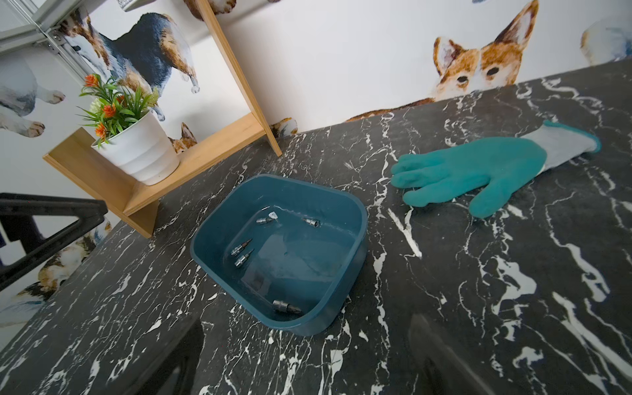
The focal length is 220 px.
What's the left/right, up/down, in/out move that gets the jaws onto the glove, in cm? Leave out the unit. Count right and up and forward as positive.
[24.2, 0.2, 21.3]
